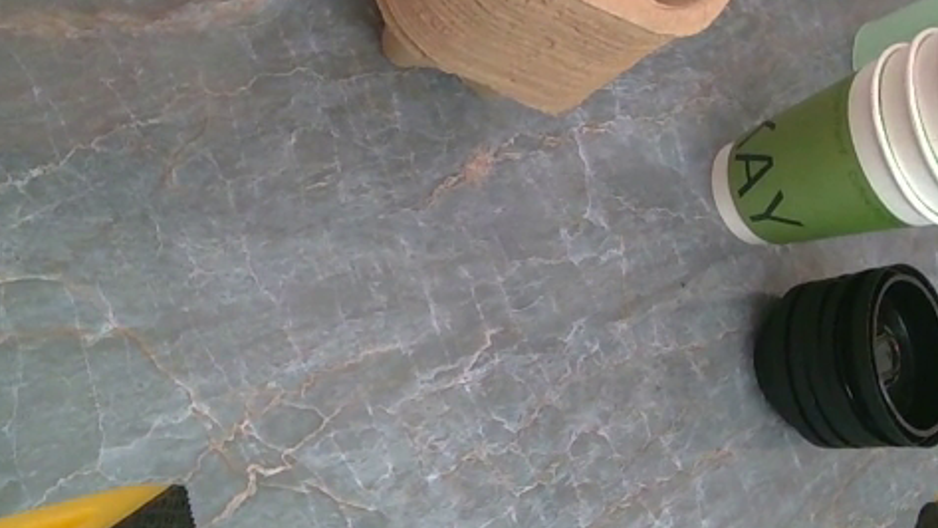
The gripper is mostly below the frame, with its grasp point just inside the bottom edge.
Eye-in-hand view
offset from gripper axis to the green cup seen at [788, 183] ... 0.113 m to the right, then 0.070 m down
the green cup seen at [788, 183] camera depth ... 0.377 m
